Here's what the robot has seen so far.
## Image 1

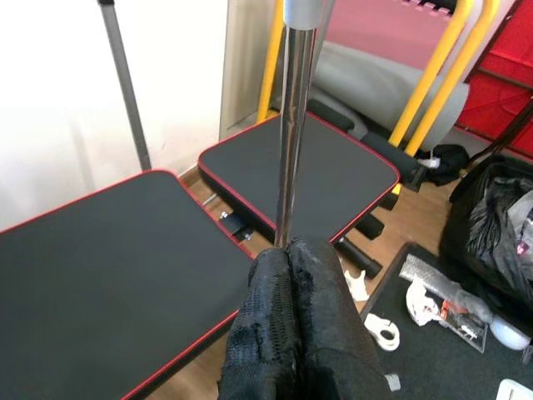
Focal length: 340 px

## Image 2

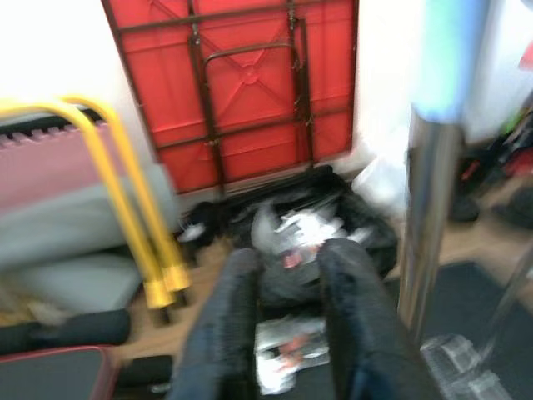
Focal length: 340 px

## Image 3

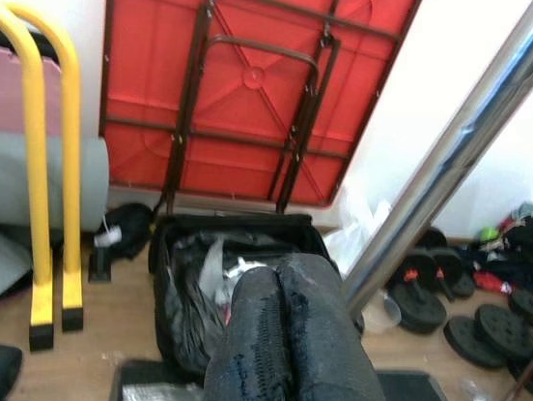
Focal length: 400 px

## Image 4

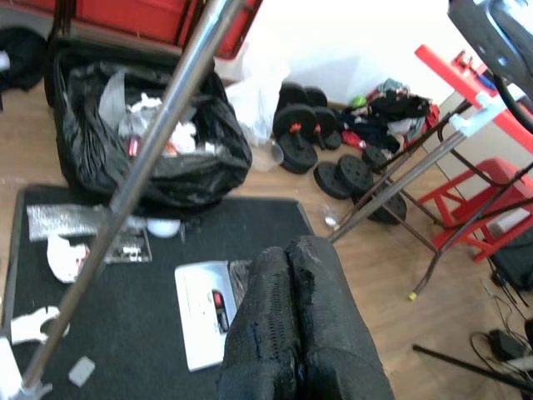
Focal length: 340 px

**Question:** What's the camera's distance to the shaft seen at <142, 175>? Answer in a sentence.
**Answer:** From where the picture was taken, the shaft seen at <142, 175> is about 31.4 cm away.

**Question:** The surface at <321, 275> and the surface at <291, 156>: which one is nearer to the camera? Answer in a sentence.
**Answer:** Measured from the camera, the closer of the surface at <321, 275> and the surface at <291, 156> is the surface at <321, 275>.

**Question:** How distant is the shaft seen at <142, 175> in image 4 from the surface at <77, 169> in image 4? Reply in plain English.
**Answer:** Straight-line distance, the surface at <77, 169> in image 4 to the shaft seen at <142, 175> in image 4: 49.6 cm.

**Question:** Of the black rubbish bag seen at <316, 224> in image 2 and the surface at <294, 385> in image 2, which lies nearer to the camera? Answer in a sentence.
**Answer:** Comparing how far the black rubbish bag seen at <316, 224> in image 2 and the surface at <294, 385> in image 2 are from the camera, the nearer is the surface at <294, 385> in image 2.

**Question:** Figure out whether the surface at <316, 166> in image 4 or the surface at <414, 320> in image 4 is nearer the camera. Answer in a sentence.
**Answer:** Between the surface at <414, 320> in image 4 and the surface at <316, 166> in image 4, the lens is nearest to the surface at <414, 320> in image 4.

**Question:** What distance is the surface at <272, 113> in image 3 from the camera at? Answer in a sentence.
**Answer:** The surface at <272, 113> in image 3 has a depth from the camera of 119.0 cm.

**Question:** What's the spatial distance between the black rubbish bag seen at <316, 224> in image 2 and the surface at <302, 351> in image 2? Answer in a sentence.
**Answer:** The black rubbish bag seen at <316, 224> in image 2 and the surface at <302, 351> in image 2 sit about 36.5 cm from each other.

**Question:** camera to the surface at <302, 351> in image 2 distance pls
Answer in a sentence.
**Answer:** The camera is separated from the surface at <302, 351> in image 2 by 91.1 cm.

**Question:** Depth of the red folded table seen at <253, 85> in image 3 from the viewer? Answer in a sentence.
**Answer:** From where the picture was taken, the red folded table seen at <253, 85> in image 3 is about 113.1 cm away.

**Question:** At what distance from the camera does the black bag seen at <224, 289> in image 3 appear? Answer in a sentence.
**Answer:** The distance from the camera to the black bag seen at <224, 289> in image 3 comes out to 97.7 cm.

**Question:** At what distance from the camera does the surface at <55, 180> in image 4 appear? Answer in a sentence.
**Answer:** Measured from the camera, the surface at <55, 180> in image 4 is 87.5 cm away.

